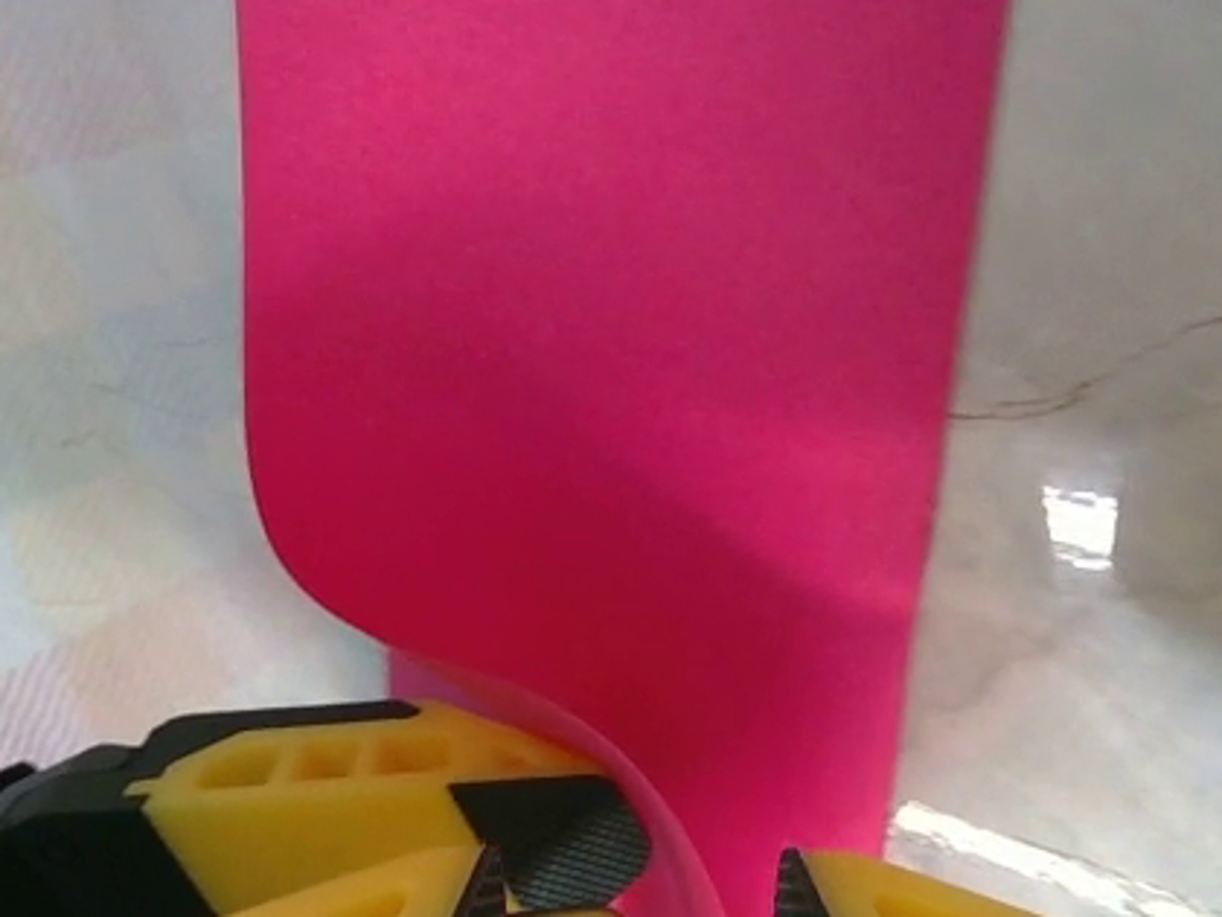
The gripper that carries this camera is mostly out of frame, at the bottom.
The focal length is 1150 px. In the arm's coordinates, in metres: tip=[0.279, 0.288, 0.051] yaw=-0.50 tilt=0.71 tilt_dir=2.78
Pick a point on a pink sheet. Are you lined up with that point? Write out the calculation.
Pink sheet: at (618, 59)
Where the gripper would land, going straight down: (899, 654)
Error right in the image ≈ -0.037 m
Error up in the image ≈ 0.055 m
Image right, in the arm's axes = (cos(yaw), sin(yaw)) = (cos(-0.50), sin(-0.50)) = (0.878, -0.479)
Image up, in the arm's axes = (-sin(yaw), cos(yaw)) = (0.479, 0.878)
Move = error right × image right + error up × image up = -0.037 × (0.878, -0.479) + 0.055 × (0.479, 0.878) = (-0.006, 0.066) m
New position = tip + move = (0.279, 0.288) + (-0.006, 0.066) = (0.273, 0.354) m
Distance to move = √((-0.006)² + 0.066²) = 0.066 m
Lined up (within 0.02 m)? 0.066 ≥ 0.02, so no
